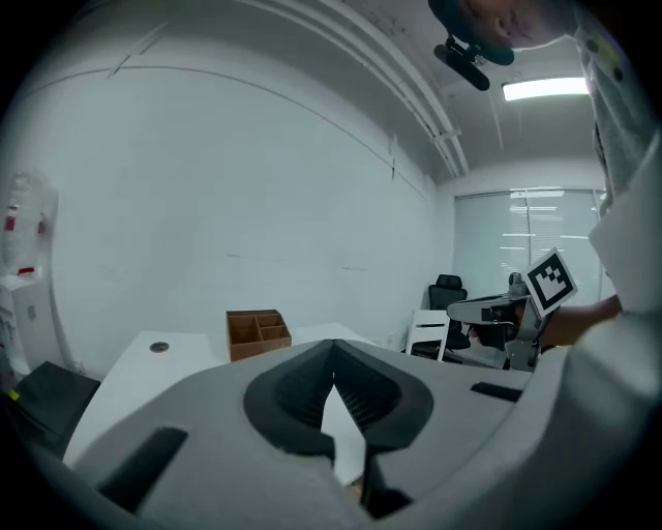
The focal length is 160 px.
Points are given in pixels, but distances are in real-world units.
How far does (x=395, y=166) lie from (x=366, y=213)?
799 mm

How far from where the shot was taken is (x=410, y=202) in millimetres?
1616

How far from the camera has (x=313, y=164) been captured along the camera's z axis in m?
0.889

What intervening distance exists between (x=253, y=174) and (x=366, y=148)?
1.007m

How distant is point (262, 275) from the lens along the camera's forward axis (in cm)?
75.8

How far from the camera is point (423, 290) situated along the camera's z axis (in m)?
1.952

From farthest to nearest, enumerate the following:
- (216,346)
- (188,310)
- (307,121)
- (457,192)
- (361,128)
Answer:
(457,192)
(361,128)
(307,121)
(188,310)
(216,346)

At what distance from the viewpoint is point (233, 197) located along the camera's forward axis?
2.126 ft

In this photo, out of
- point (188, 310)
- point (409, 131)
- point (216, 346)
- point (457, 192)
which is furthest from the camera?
point (457, 192)

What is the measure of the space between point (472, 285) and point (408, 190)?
170.7cm

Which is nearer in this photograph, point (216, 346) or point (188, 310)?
point (216, 346)

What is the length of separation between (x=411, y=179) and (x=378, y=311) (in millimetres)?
1572

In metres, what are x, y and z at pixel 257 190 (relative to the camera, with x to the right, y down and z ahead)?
(-0.384, -0.371, 0.712)

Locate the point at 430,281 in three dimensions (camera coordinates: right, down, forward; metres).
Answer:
(1.478, 0.264, 2.112)

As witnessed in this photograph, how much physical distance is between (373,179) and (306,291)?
1069mm

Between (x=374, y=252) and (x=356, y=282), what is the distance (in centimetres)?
31.1

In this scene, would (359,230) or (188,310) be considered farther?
(359,230)

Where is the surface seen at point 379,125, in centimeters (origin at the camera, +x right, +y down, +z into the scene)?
(48.8, -143.6, 127.9)

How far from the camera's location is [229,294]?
26.17 inches

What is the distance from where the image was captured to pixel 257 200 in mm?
718

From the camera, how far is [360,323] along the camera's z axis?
120.7 centimetres

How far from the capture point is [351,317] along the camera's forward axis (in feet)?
3.740

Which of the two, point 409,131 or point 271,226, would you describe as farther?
point 409,131
